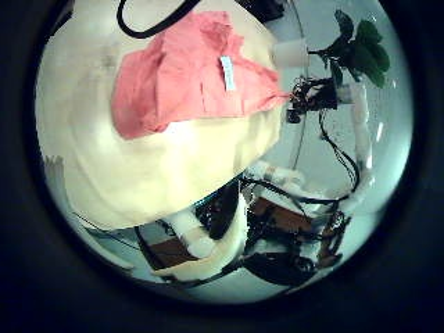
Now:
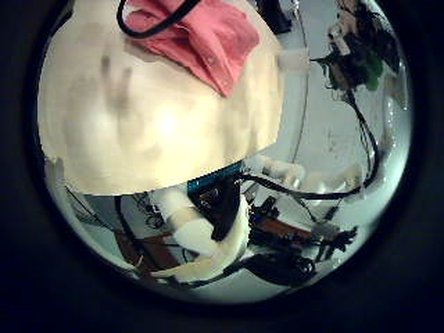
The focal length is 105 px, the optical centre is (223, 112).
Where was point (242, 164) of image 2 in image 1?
[245, 172]
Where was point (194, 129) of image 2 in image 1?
[189, 167]
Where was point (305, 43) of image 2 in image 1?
[301, 29]
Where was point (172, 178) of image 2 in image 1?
[179, 206]
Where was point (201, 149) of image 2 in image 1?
[200, 179]
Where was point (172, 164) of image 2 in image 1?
[176, 197]
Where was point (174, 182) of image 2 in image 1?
[181, 208]
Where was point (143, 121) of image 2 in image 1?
[140, 177]
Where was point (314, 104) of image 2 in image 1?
hidden
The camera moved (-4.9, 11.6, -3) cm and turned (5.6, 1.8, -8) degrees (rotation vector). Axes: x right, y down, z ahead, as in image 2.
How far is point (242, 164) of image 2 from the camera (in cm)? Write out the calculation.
Same point in image 1: (245, 172)
Lens distortion: too large to triangulate
Depth by eye ≈ 54.3 cm
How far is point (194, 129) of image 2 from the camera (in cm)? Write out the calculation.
Same point in image 1: (189, 167)
Lens distortion: too large to triangulate
Depth by eye ≈ 27.2 cm
